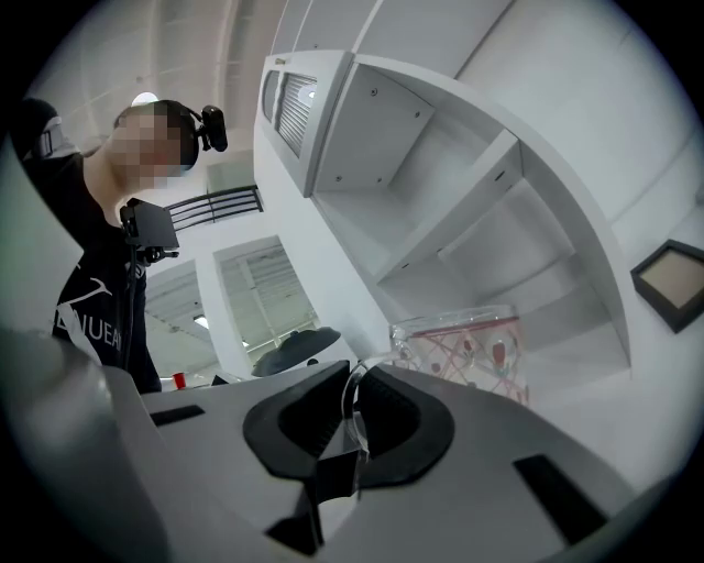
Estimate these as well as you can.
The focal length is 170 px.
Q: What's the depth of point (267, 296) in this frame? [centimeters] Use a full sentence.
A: As far as I can tell, point (267, 296) is 335.7 cm from the camera.
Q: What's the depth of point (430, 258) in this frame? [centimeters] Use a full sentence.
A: As far as I can tell, point (430, 258) is 37.1 cm from the camera.
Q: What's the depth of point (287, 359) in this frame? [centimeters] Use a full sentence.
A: As far as I can tell, point (287, 359) is 67.1 cm from the camera.
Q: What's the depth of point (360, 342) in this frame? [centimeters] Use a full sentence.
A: As far as I can tell, point (360, 342) is 104.9 cm from the camera.
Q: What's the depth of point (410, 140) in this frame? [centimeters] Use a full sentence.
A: As far as I can tell, point (410, 140) is 31.4 cm from the camera.
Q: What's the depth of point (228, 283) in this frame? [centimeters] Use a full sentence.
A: As far as I can tell, point (228, 283) is 219.8 cm from the camera.
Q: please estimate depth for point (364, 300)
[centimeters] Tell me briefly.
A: The depth of point (364, 300) is 83.1 cm.
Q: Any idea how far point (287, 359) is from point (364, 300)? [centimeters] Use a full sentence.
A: Taking depth into account, point (287, 359) and point (364, 300) are 45.6 cm apart.
